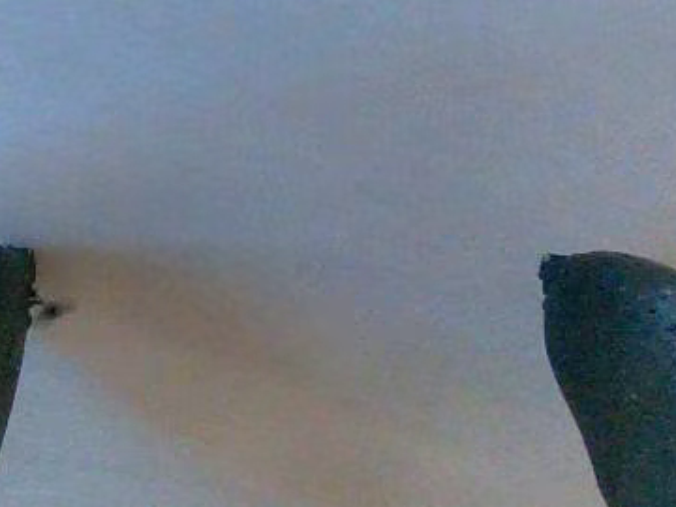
how much behind pixel (335, 126) is pixel (361, 399)
No need to be exact.
By about 23 mm.
Along the viewing direction, how far away is pixel (190, 186)? No need to be exact.
93 mm, roughly.
How far is pixel (352, 239) from me, looking through this camera? No need to be exact.
It's 101 mm away.
Where along the depth axis is pixel (387, 154), counting from the camera? No need to be exact.
Approximately 96 mm.
